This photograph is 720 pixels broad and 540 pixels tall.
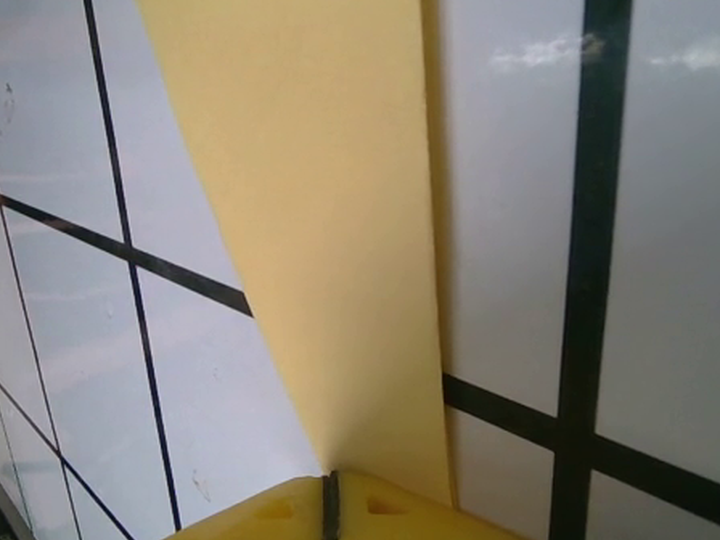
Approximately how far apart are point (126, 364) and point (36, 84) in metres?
0.071

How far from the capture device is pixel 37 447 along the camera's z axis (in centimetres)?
26.2

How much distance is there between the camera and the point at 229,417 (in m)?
0.119

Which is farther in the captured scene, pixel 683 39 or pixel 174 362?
pixel 174 362

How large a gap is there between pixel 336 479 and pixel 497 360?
0.032 metres

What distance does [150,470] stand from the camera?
0.161m

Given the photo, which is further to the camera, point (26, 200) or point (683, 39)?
point (26, 200)

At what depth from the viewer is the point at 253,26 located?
0.261ft

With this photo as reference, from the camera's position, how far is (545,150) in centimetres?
5.8

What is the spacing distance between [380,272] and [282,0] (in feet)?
0.111

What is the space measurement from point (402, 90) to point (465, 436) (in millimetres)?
40

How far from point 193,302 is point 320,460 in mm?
39

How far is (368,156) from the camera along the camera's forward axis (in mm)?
72

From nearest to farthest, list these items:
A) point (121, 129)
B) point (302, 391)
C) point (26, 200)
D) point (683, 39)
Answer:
point (683, 39) < point (302, 391) < point (121, 129) < point (26, 200)

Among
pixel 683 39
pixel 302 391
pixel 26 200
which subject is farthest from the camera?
pixel 26 200

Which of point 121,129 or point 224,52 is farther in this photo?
point 121,129

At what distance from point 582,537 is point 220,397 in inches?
2.86

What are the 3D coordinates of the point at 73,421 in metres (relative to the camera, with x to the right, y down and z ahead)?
(-0.097, 0.051, 0.207)

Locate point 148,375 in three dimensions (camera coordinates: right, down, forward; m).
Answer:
(-0.049, 0.024, 0.143)

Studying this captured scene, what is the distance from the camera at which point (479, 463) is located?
74 mm

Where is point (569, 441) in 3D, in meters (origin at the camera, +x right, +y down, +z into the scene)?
(0.021, 0.017, 0.064)

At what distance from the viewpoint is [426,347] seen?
0.074 metres

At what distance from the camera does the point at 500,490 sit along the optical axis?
73 millimetres
